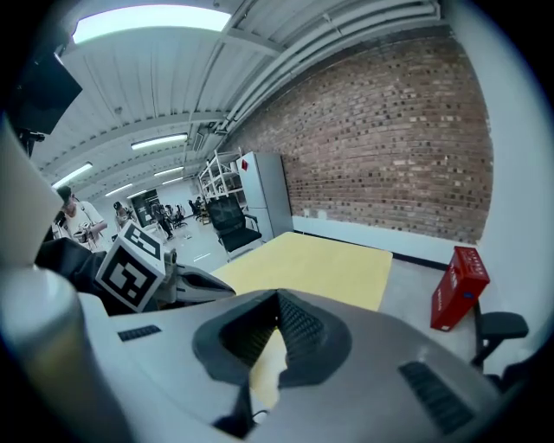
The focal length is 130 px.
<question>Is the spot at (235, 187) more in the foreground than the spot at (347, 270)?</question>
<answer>no</answer>
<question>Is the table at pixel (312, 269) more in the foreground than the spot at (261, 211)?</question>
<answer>yes</answer>
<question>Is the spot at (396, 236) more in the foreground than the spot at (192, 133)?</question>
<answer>yes</answer>
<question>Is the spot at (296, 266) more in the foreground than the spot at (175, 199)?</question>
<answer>yes</answer>
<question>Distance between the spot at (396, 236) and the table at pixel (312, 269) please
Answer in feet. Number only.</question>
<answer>4.7</answer>
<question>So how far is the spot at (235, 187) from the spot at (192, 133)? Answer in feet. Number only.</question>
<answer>6.2</answer>
